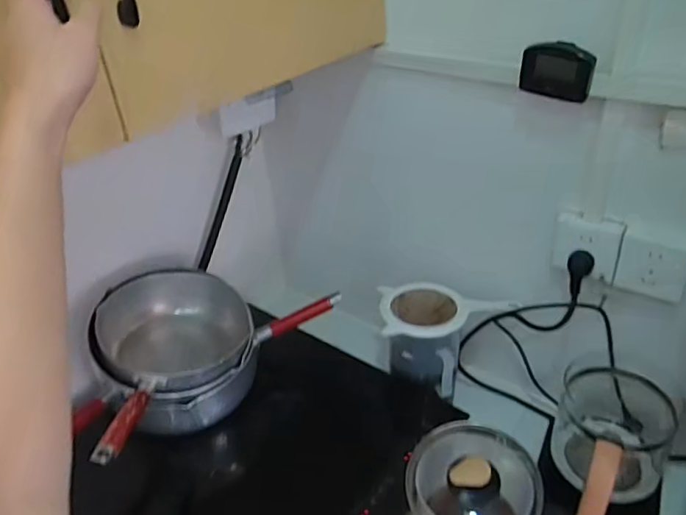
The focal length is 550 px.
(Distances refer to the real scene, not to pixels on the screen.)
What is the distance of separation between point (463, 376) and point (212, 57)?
75.0 centimetres

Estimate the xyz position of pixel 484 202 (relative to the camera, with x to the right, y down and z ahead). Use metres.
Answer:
(0.281, -0.109, 1.086)

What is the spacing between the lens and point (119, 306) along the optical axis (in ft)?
2.94

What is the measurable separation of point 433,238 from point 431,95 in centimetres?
29.9

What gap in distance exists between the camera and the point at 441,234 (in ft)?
3.71

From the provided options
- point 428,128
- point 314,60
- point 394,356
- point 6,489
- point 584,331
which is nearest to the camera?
point 6,489

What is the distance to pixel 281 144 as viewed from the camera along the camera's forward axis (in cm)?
117.0

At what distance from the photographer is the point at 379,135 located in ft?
3.85

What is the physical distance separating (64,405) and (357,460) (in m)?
0.80

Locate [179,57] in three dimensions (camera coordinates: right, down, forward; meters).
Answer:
(-0.167, -0.205, 0.574)

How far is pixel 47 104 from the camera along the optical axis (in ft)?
1.16

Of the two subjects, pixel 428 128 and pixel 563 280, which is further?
pixel 428 128

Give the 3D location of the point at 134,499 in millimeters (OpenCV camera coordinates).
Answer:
(-334, 389, 902)

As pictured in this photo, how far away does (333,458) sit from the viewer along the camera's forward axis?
104.7cm

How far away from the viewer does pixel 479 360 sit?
3.471ft

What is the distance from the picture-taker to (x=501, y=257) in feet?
3.45

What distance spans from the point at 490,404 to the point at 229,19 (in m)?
0.80

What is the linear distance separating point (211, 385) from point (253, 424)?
0.26 m

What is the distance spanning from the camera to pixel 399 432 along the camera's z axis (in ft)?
3.32

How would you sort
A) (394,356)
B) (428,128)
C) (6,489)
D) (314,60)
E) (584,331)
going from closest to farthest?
(6,489) < (314,60) < (584,331) < (394,356) < (428,128)

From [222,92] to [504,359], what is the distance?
2.288 feet

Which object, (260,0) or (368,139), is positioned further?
(368,139)
